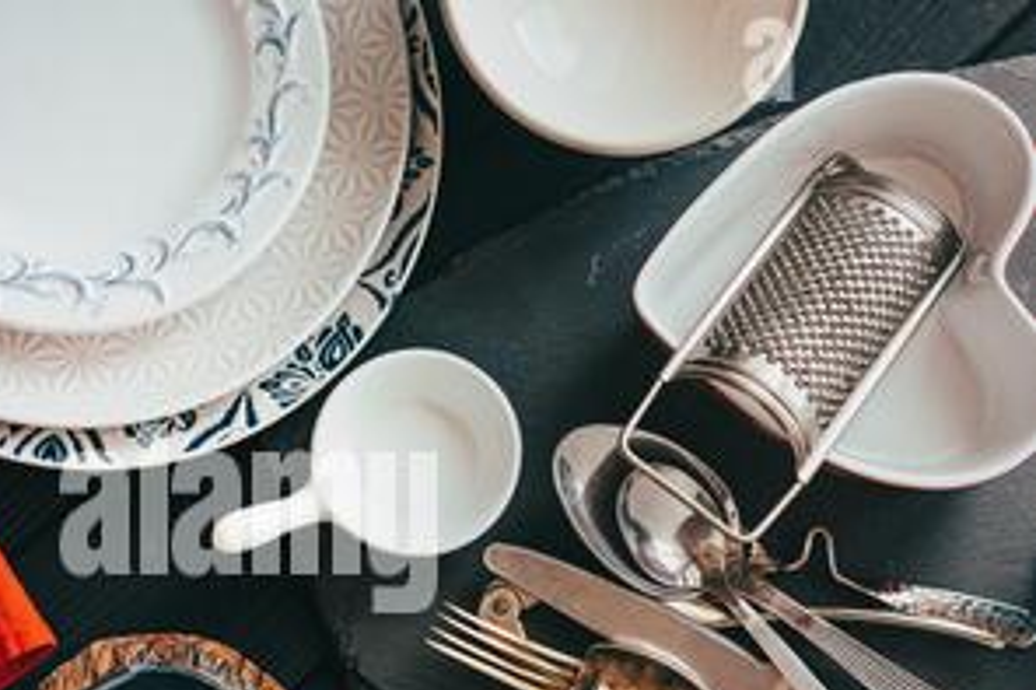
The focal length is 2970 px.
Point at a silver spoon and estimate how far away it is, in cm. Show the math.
Pixel: (603, 541)
Edges: (558, 485), (1020, 642)
Apparent span = sqrt((1020 - 558)^2 + (642 - 485)^2) = 488 px
Real span ≈ 17.8 cm
Depth = focal length * real span / apparent span = 2970 * 17.8 / 488 = 108.3 cm
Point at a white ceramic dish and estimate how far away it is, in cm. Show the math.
Pixel: (971, 323)
Edges: (803, 110), (1009, 471)
Apparent span = sqrt((1009 - 803)^2 + (471 - 110)^2) = 416 px
Real span ≈ 15.0 cm
Depth = focal length * real span / apparent span = 2970 * 15.0 / 416 = 107.1 cm
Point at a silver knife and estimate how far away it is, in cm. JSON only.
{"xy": [747, 688], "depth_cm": 107.9}
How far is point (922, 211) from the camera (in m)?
1.050
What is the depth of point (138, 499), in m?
1.108
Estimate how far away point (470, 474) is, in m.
1.089
